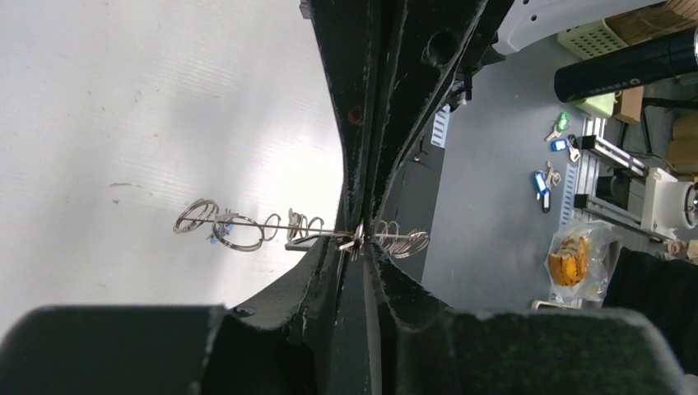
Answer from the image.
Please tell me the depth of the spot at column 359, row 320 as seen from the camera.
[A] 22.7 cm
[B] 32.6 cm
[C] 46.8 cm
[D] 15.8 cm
C
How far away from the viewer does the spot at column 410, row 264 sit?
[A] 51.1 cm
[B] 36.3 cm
A
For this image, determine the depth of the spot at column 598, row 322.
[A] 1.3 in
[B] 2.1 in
A
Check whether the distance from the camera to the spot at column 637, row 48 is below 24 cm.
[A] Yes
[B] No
B
